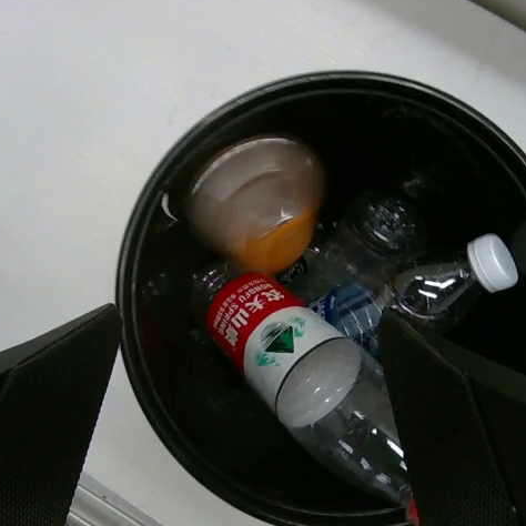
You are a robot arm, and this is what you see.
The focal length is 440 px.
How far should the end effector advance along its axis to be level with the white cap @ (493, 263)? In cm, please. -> around 7.3 centimeters
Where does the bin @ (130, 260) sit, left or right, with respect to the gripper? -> left
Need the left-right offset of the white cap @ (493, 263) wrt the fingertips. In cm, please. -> 13.2 centimeters right
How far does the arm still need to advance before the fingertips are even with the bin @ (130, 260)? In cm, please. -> around 6.5 centimeters
